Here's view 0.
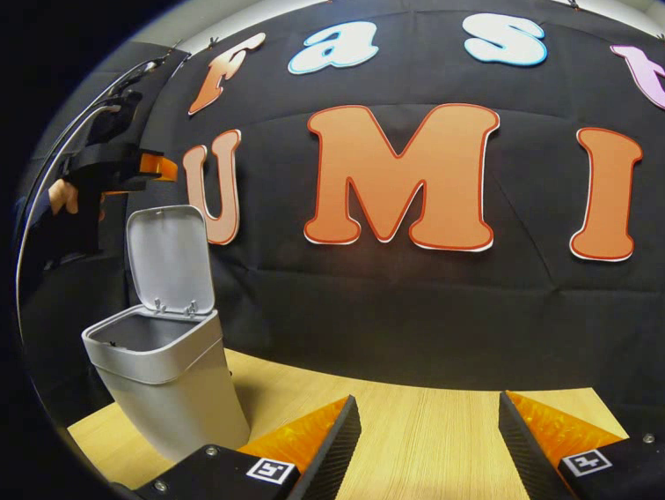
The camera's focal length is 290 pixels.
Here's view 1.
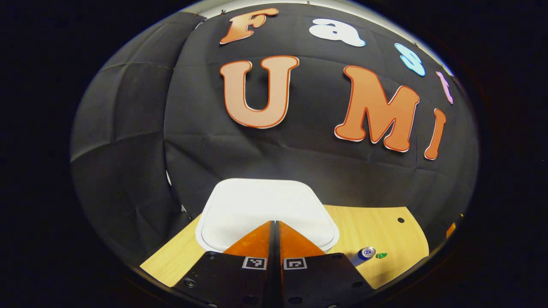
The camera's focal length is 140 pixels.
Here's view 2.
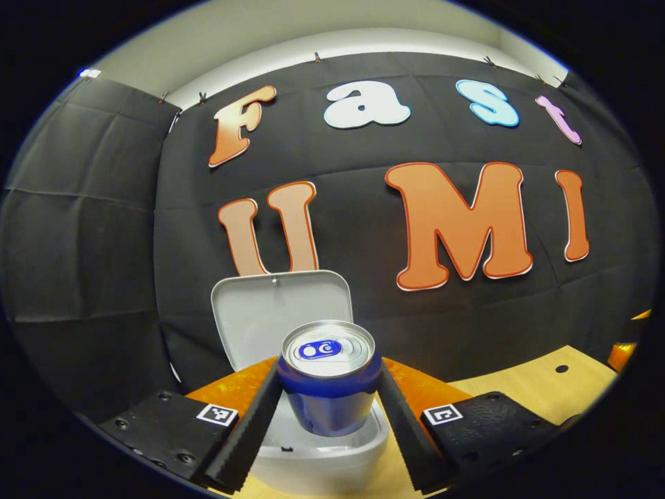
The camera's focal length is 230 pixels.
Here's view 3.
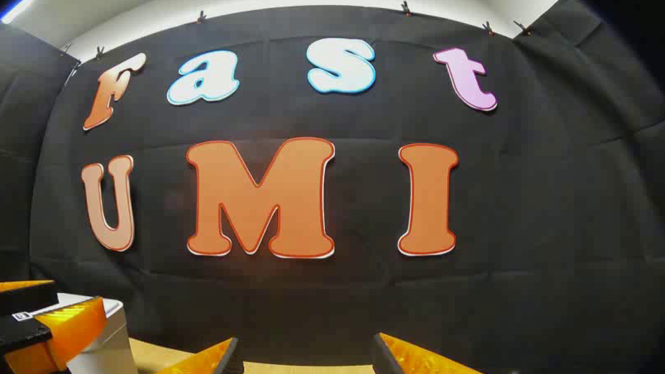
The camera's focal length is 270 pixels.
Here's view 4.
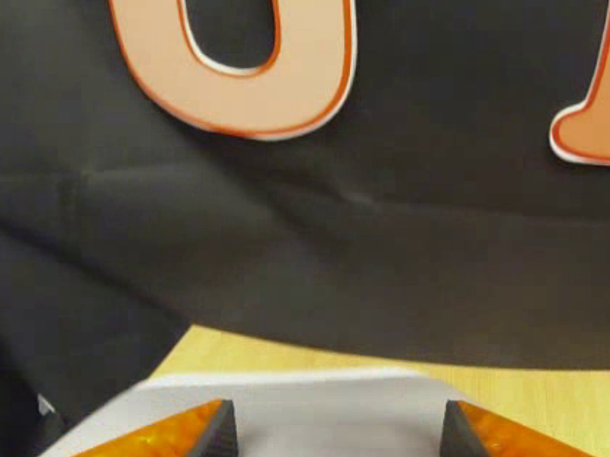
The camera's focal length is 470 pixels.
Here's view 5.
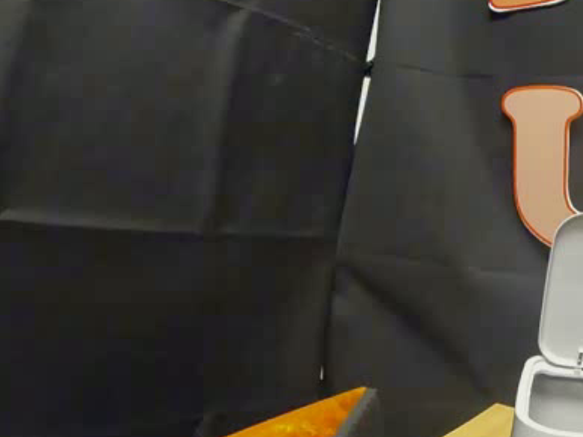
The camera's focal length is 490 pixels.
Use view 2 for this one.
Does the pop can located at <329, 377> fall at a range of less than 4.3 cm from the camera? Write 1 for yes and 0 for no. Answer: 0
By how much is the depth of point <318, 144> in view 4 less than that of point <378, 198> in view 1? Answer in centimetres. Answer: 8.8
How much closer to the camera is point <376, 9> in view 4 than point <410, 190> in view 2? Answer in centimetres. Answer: 12.6
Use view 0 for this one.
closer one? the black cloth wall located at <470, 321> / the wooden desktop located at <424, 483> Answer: wooden desktop
